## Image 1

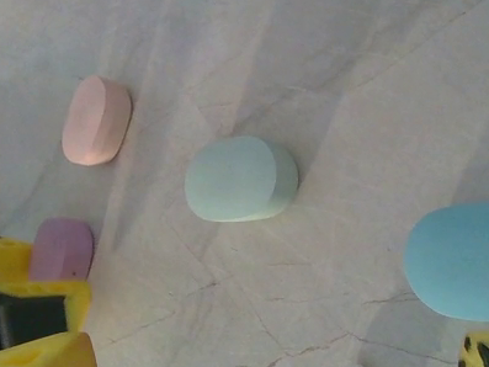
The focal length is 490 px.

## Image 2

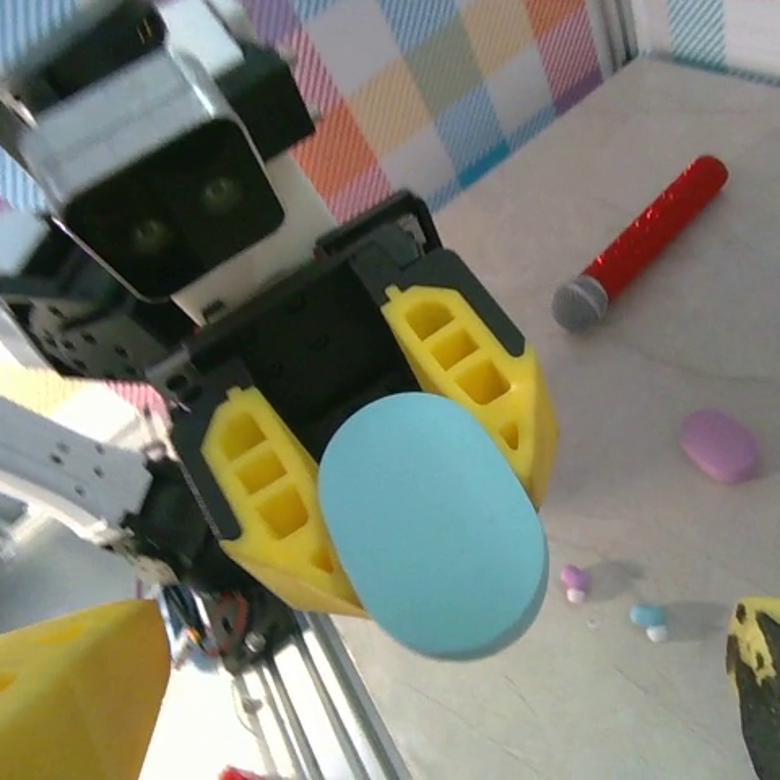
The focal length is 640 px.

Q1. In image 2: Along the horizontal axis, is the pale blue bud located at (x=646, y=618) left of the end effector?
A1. No.

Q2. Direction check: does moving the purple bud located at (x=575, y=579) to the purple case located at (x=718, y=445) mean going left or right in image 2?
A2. Right.

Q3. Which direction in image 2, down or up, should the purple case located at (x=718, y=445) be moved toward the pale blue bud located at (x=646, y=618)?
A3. Down.

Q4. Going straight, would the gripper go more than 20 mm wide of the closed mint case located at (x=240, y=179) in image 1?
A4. Yes.

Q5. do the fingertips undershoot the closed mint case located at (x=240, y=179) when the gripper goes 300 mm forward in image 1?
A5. No.

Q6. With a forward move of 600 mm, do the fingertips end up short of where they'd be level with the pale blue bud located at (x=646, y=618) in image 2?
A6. No.

